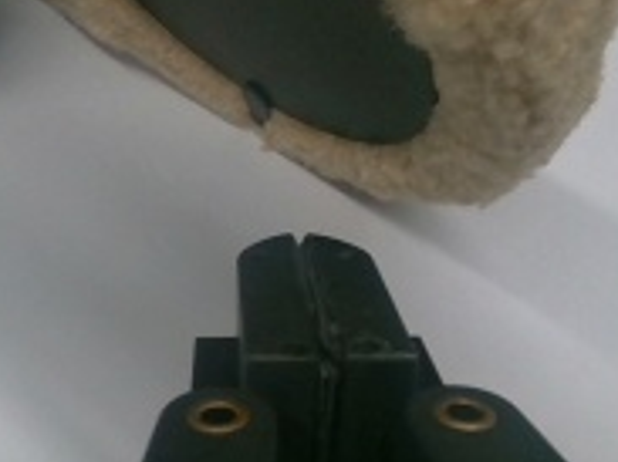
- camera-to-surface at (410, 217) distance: 19.7 cm
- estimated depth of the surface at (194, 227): 18.5 cm
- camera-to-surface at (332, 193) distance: 19.7 cm
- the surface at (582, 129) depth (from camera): 22.1 cm
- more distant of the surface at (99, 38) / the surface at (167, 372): The surface at (99, 38)
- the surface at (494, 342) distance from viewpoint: 18.4 cm
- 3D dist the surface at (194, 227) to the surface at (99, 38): 6.2 cm
